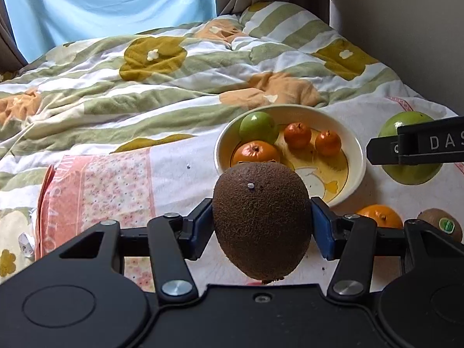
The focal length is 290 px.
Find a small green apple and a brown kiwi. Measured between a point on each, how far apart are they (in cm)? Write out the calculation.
Small green apple: at (257, 125), depth ~ 39.2 cm
Brown kiwi: at (261, 203), depth ~ 12.2 cm
Difference in the image plane ~ 4.5 cm
Depth difference = 39.2 - 12.2 = 27.0 cm
Straight-line distance = sqrt(difference in the image plane**2 + depth difference**2) = sqrt(4.5**2 + 27.0**2) = 27.4 cm
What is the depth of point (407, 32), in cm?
102.4
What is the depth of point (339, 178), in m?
0.38
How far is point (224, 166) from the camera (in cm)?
37.1
